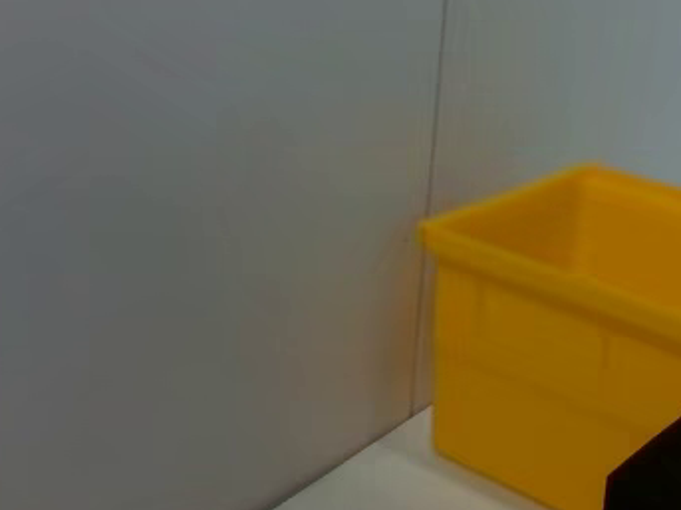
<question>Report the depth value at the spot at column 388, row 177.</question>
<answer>Approximately 0.536m.</answer>
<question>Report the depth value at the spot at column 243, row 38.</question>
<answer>Approximately 0.435m.</answer>
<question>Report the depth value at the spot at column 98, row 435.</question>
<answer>Approximately 0.432m.</answer>
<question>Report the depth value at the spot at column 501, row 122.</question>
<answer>Approximately 0.602m.</answer>
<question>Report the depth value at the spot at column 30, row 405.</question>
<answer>Approximately 0.402m.</answer>
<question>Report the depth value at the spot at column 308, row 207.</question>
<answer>Approximately 0.495m.</answer>
